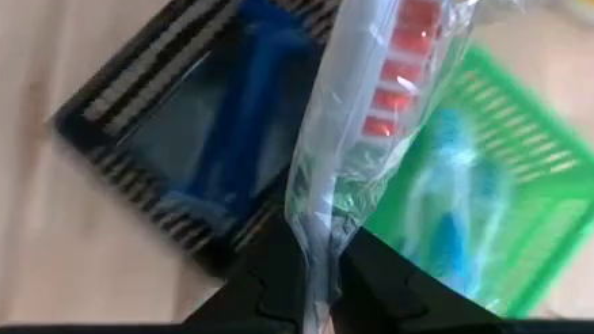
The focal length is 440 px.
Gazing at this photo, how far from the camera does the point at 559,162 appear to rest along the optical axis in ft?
0.714

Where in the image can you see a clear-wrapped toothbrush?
(366, 71)

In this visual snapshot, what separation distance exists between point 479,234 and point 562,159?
54 mm

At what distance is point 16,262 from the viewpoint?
0.234m

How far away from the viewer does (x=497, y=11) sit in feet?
0.930

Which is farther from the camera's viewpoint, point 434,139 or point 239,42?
point 239,42

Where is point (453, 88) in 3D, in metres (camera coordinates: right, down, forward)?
(0.081, -0.040, 0.231)

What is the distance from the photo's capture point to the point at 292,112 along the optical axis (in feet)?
0.838

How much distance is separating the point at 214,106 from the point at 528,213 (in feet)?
0.599

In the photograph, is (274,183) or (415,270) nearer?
(415,270)

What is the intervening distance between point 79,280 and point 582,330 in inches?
9.83

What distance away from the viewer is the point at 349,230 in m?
0.088

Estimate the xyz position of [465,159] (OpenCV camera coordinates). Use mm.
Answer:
(84, -4, 225)

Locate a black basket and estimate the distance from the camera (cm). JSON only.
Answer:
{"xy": [149, 86], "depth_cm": 22.5}

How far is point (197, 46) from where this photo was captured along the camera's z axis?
0.786 ft

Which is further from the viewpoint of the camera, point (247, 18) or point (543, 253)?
point (247, 18)

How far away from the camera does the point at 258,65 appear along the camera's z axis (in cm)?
25.1

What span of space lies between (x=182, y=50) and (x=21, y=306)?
16.2 cm

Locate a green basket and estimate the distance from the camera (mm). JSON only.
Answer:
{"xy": [540, 198], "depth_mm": 240}

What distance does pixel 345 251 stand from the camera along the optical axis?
83mm
